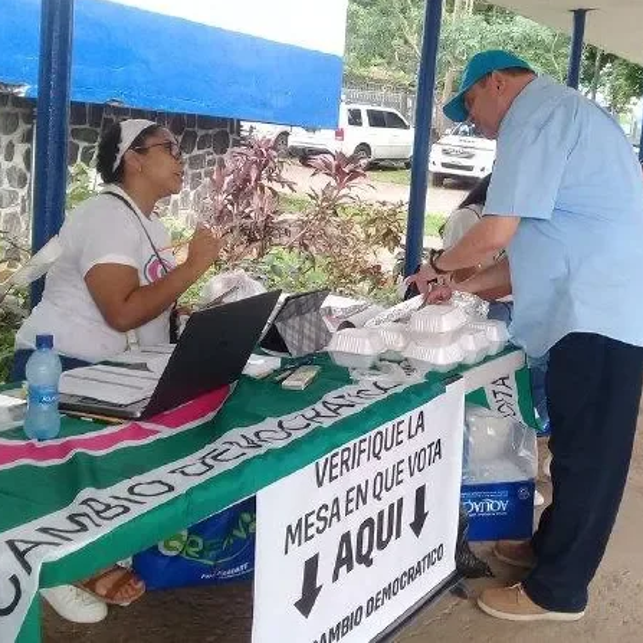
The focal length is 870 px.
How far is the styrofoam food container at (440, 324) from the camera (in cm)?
257.6
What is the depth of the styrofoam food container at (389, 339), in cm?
257.0
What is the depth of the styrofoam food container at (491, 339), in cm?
277.3
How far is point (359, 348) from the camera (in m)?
2.50
